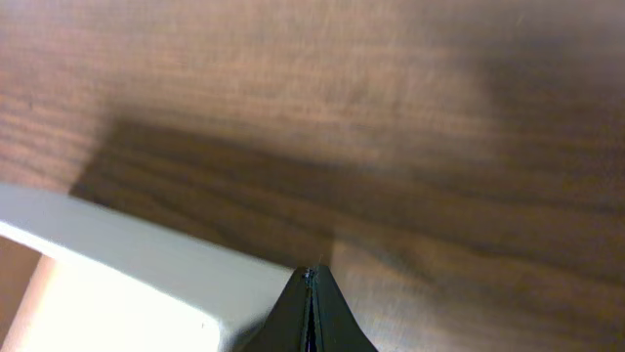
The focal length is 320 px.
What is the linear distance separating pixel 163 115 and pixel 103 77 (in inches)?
2.66

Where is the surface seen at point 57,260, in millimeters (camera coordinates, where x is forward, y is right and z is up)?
(199, -160, -55)

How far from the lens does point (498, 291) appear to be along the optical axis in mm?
141

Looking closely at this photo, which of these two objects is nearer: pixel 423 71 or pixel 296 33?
pixel 423 71

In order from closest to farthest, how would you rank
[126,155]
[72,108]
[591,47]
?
[591,47], [126,155], [72,108]

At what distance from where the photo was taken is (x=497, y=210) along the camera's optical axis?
14.9cm

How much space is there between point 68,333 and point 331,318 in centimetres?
19.9

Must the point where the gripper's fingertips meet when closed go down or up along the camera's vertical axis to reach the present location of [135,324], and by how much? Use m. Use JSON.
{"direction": "down", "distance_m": 0.048}

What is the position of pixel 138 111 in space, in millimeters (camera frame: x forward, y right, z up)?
(215, -117, 43)

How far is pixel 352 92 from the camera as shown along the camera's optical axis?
0.18 meters

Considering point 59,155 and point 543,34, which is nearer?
point 543,34

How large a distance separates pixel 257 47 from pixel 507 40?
0.475ft

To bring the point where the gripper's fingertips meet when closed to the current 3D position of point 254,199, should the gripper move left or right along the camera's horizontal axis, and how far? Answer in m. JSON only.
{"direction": "left", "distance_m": 0.031}

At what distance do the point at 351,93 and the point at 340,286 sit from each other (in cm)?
10.5

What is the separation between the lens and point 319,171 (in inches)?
6.88

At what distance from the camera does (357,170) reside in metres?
0.17

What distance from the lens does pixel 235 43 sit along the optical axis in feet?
0.69

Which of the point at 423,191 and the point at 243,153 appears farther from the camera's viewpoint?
the point at 243,153

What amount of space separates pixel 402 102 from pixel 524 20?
7.8 cm

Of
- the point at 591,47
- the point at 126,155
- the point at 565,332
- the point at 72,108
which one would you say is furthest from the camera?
the point at 72,108

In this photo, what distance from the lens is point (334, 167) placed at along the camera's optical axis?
0.569ft

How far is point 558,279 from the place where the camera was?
13.7cm

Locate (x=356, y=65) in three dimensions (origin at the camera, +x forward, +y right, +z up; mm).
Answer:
(185, 28, 64)

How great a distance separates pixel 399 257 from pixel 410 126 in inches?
2.69

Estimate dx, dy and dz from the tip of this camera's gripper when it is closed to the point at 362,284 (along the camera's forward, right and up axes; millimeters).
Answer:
(61, 26, -19)

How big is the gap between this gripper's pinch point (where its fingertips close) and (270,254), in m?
0.08

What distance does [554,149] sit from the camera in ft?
0.49
